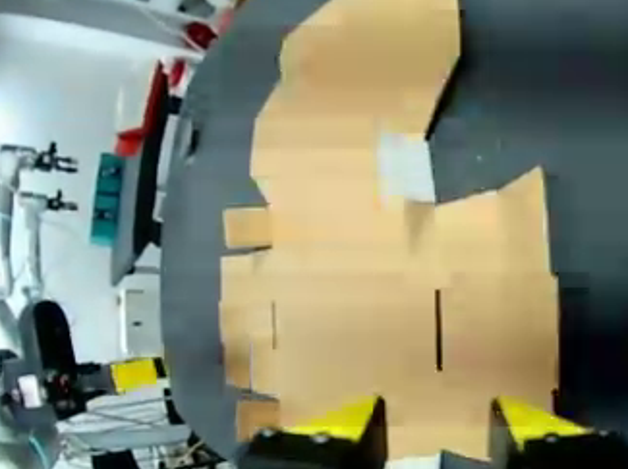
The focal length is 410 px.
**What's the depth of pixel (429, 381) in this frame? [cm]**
Approximately 21.1 centimeters.

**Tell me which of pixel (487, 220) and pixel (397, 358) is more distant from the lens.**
Pixel (397, 358).

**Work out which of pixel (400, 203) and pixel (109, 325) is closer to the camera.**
Pixel (400, 203).

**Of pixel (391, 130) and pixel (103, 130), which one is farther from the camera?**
Pixel (103, 130).

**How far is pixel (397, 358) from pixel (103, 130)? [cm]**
Approximately 349.0 centimeters.

